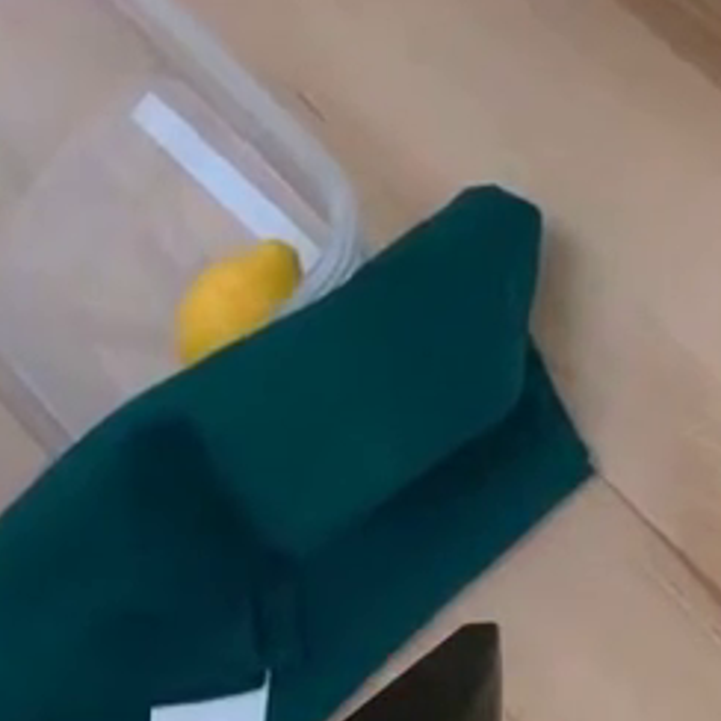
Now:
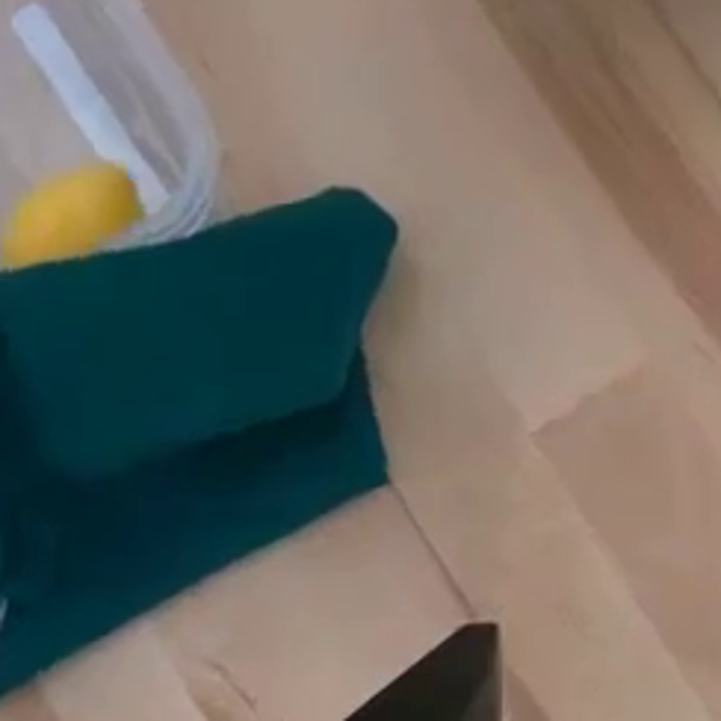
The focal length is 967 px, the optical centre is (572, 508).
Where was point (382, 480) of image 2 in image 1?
[588, 472]
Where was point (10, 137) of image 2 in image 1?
[159, 232]
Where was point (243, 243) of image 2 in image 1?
[394, 276]
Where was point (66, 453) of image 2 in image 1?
[285, 530]
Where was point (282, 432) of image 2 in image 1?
[477, 450]
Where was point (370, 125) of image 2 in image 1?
[484, 113]
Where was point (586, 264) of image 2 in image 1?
out of view
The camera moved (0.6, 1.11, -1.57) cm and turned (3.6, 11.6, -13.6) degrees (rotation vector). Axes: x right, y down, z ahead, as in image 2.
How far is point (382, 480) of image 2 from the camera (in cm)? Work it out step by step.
Same point in image 1: (588, 472)
Lens distortion: small
With the camera's turn undone = (588, 472) rotated by (-3.6, -11.6, 13.6) degrees = (393, 514)
Shift in y = 514 - 480 = 34 px
Pixels from centre = 514 - 508 = 6 px
Depth = (focal length * move down - pixels from centre * move ahead) / shift = (967 * 1.11 - 6 * (-1.57)) / 34 = (1073.37 - (-9.42)) / 34 = 1082.79 / 34 = 31.8 cm
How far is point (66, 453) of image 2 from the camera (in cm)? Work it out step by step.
Same point in image 1: (285, 530)
Lens distortion: small
With the camera's turn undone = (285, 530) rotated by (-3.6, -11.6, 13.6) degrees = (52, 496)
Shift in y = 496 - 453 = 43 px
Pixels from centre = 496 - 508 = -12 px
Depth = (focal length * move down - pixels from centre * move ahead) / shift = (967 * 1.11 - (-12) * (-1.57)) / 43 = (1073.37 - 18.84) / 43 = 1054.53 / 43 = 24.5 cm
